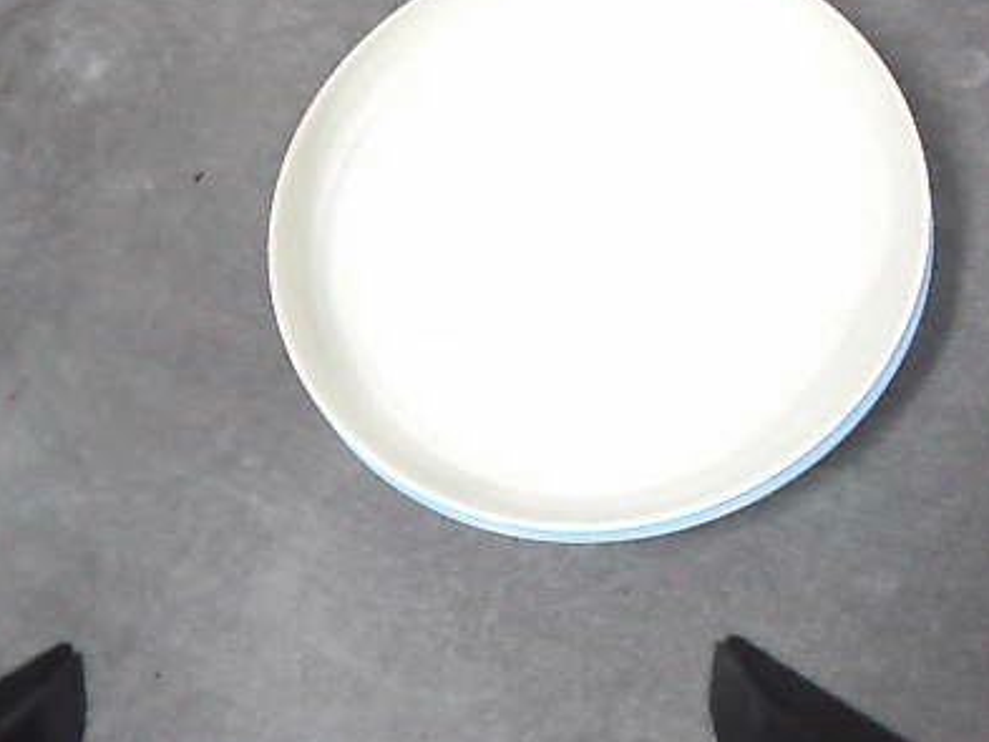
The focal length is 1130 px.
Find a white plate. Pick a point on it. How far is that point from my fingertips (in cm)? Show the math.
Where the fingertips would meet: at (406, 678), depth ≈ 12.3 cm
White plate: at (605, 202), depth ≈ 38.7 cm
Ahead = object depth − fingertip depth = 38.7 − 12.3 = 26.4 cm
Right of the fingertips ≈ 7.0 cm
Down from the fingertips ≈ -9.9 cm
Distance = √(ahead² + right² + down²) = √(26.4² + 7.0² + (-9.9)²) = 29.1 cm
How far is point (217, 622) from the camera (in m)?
0.368
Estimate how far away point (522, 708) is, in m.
0.332
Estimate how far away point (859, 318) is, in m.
0.339
